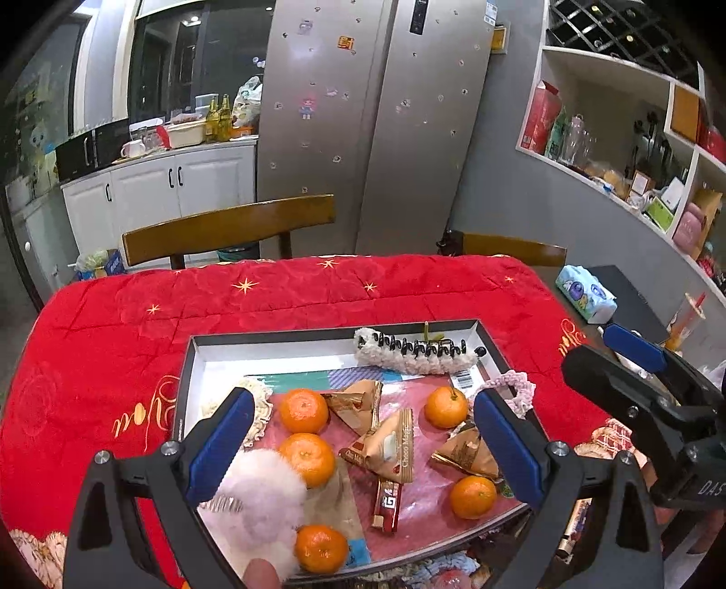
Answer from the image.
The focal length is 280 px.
### Tell me: pixel [484, 129] or pixel [586, 420], which is nearer the camera?
[A] pixel [484, 129]
[B] pixel [586, 420]
[B] pixel [586, 420]

### Tell me: pixel [380, 232] or pixel [496, 488], which is nearer the camera?
[A] pixel [380, 232]
[B] pixel [496, 488]
[B] pixel [496, 488]

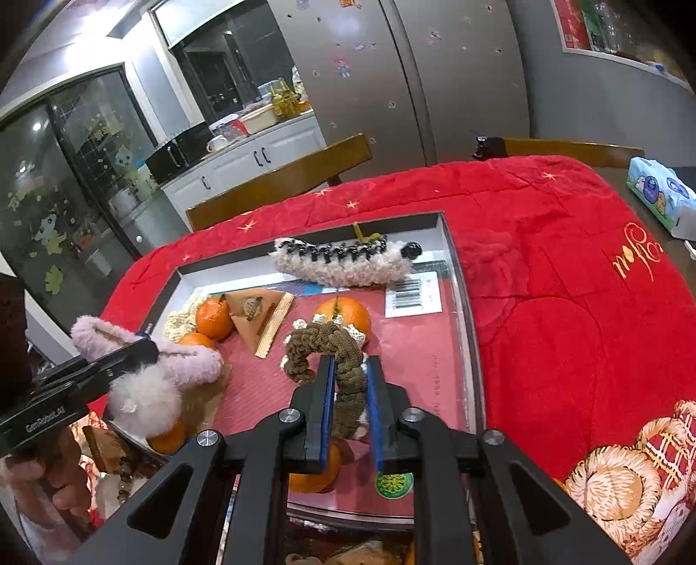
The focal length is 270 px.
### Tell me: pixel [224, 85] or pixel [220, 301], which is nearer the camera?
[A] pixel [220, 301]
[B] pixel [224, 85]
[A] pixel [220, 301]

### Tell me: pixel [353, 378] or pixel [255, 330], which is nearer the camera?
[A] pixel [255, 330]
[B] pixel [353, 378]
[B] pixel [353, 378]

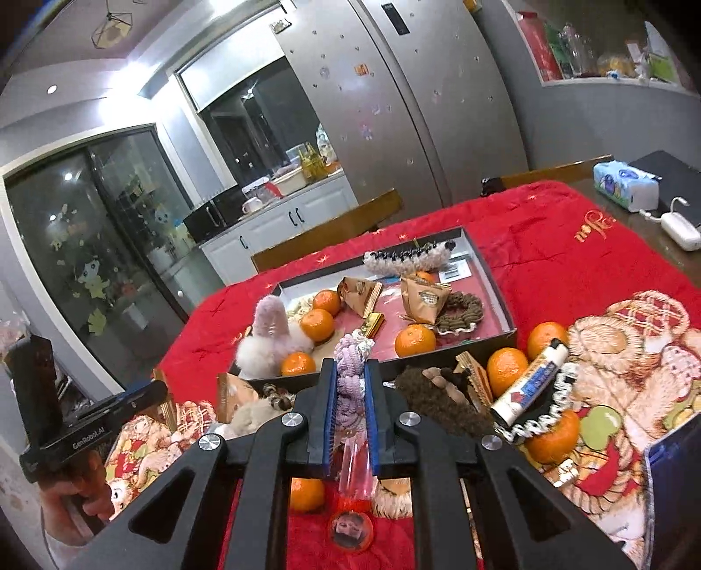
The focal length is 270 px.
### Tell me: pixel [415, 348] or pixel [246, 266], which is nearer the camera?
[A] pixel [415, 348]
[B] pixel [246, 266]
[A] pixel [415, 348]

### Tell me: pixel [476, 425] or pixel [190, 208], which is nearer the camera?
[A] pixel [190, 208]
[B] pixel [476, 425]
[B] pixel [476, 425]

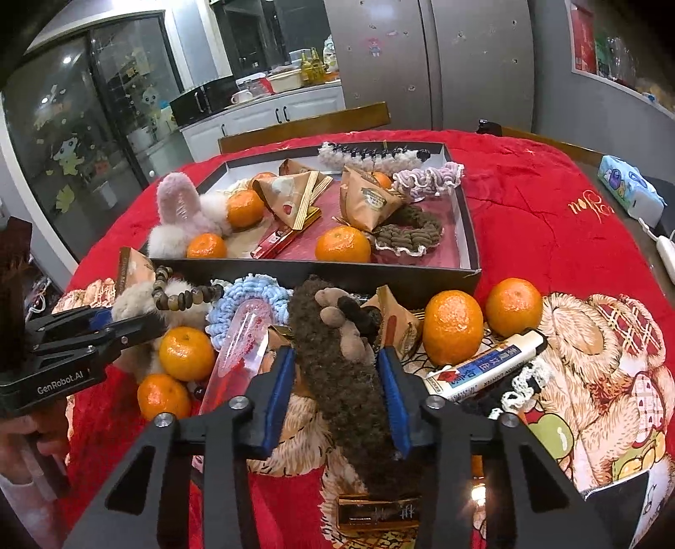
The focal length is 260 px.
### Tell me: pixel [176, 245] or pixel [328, 249], which is nearer the camera?
[A] pixel [176, 245]
[B] pixel [328, 249]
[B] pixel [328, 249]

### Tell me: pixel [233, 132] or pixel [320, 392], which is nearer the camera?
[A] pixel [320, 392]
[B] pixel [233, 132]
[A] pixel [320, 392]

